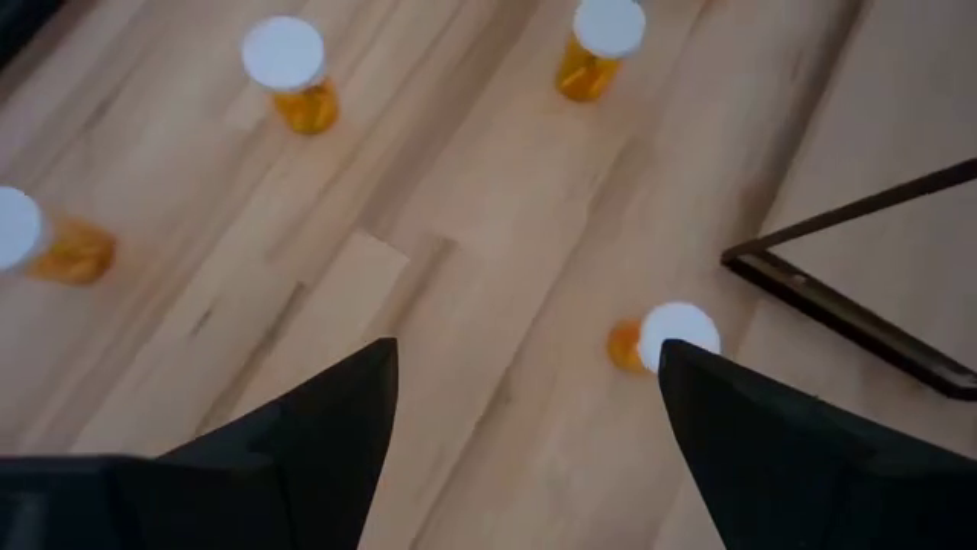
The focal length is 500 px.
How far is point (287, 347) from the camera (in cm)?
31.7
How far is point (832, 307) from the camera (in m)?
0.34
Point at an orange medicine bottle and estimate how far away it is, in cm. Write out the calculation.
Location: (599, 38)
Edges: (570, 41), (624, 56)
Size in the image = √((624 - 570)² + (56 - 41)²) = 56 px
True size ≈ 3.6 cm
Depth = focal length × true size / size in the image = 500 × 3.6 / 56 = 32.1 cm
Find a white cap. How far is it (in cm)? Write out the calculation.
Location: (283, 46)
Edges: (241, 55), (324, 55)
Size in the image = 324 - 241 = 83 px
True size ≈ 4.6 cm
Depth = focal length × true size / size in the image = 500 × 4.6 / 83 = 27.7 cm
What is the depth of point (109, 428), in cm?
29.7
